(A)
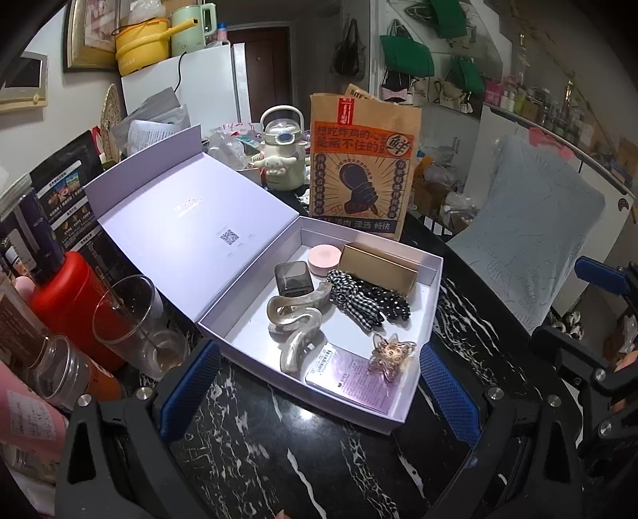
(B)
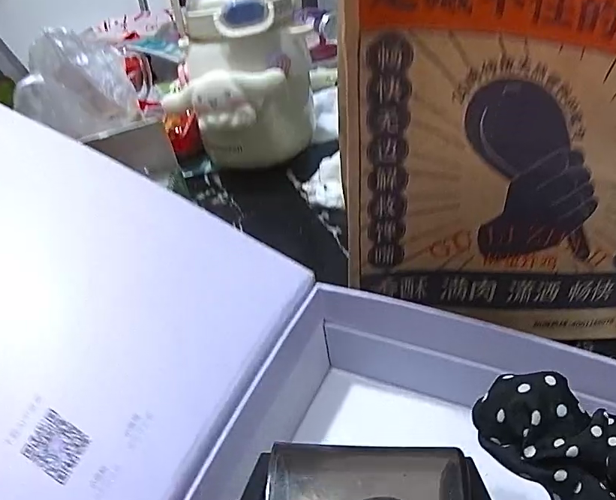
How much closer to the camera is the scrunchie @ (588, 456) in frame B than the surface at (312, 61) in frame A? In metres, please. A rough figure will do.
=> 2.15 metres
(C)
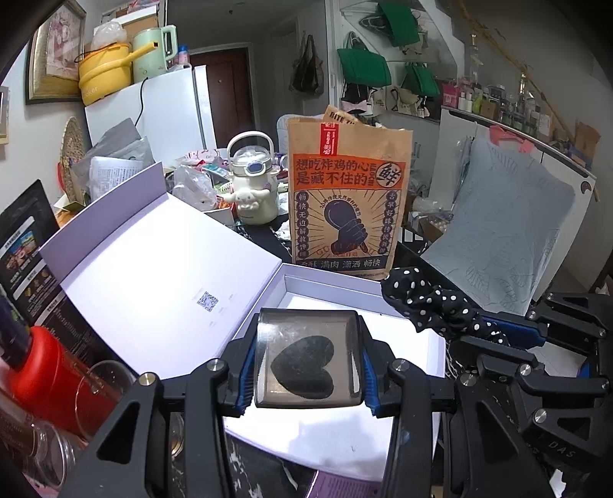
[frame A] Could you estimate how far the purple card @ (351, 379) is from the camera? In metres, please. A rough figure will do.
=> ~0.23 metres
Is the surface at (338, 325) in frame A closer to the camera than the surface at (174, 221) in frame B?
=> nope
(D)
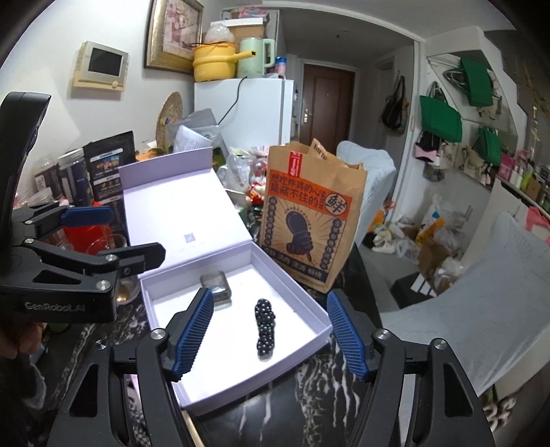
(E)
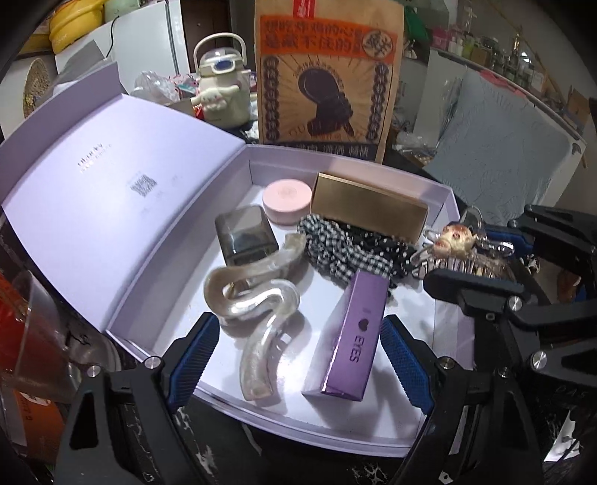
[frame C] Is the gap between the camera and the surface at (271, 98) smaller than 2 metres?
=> nope
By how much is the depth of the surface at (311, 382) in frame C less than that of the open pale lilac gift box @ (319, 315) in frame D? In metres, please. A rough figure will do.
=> 0.20 metres
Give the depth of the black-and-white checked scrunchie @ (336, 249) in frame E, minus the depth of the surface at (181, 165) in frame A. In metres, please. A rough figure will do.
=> -0.16 metres
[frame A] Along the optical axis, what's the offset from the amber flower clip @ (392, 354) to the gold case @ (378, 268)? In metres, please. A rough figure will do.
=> ~0.08 metres
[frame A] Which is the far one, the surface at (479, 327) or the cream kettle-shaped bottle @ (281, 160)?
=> the cream kettle-shaped bottle @ (281, 160)
